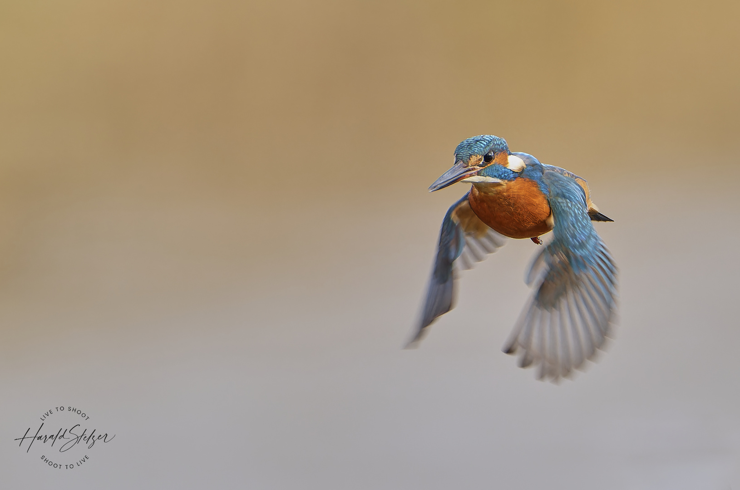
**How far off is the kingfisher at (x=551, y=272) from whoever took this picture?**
Roughly 39.5 cm from the viewpoint.

